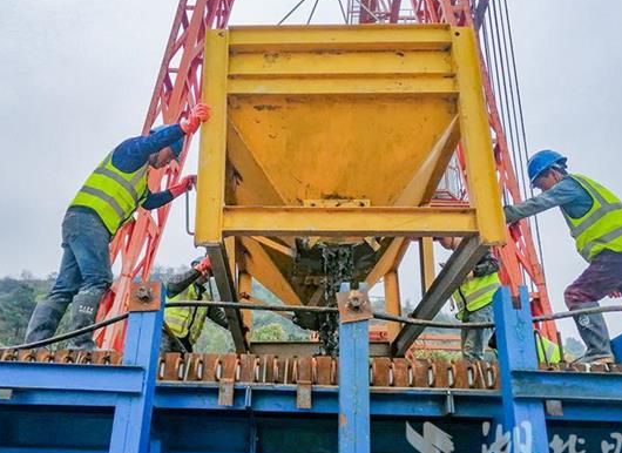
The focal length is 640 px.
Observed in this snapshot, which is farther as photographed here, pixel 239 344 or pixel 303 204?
pixel 239 344

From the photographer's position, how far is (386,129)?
4.17 meters

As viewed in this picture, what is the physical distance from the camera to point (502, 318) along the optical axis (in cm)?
287

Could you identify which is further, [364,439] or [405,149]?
[405,149]

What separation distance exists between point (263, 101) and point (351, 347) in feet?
6.02

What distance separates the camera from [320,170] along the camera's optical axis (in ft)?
14.5

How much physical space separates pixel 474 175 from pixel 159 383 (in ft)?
6.71

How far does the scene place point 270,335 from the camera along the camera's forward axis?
26.0m

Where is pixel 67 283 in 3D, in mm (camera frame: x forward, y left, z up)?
(4787, 1809, -422)

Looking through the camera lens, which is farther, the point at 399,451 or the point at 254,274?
the point at 254,274

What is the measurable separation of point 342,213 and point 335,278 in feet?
3.83

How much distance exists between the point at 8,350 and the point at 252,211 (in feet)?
4.80

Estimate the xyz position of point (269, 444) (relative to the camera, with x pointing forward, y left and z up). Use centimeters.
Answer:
(337, 22, -113)

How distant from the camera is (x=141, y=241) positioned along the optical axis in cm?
788

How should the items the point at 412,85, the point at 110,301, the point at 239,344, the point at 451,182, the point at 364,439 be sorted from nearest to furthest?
the point at 364,439 → the point at 412,85 → the point at 239,344 → the point at 110,301 → the point at 451,182

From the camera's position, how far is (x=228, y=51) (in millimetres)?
3939

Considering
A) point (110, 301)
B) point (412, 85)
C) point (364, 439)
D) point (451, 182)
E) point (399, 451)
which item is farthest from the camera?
point (451, 182)

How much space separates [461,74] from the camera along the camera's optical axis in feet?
12.7

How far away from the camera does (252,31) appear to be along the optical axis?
4.00m

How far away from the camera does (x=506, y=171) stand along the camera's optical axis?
8279 millimetres

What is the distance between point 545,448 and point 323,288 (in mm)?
2686

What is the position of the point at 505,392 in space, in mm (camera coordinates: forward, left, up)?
(2843, -861, -735)

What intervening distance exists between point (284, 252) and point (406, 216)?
6.05 feet
